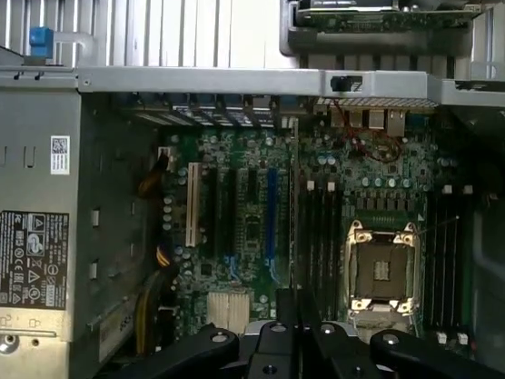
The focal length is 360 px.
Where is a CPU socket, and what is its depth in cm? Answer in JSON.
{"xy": [381, 260], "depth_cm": 37.0}
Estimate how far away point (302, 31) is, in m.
0.353
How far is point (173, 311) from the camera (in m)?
0.373
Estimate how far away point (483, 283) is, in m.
0.347
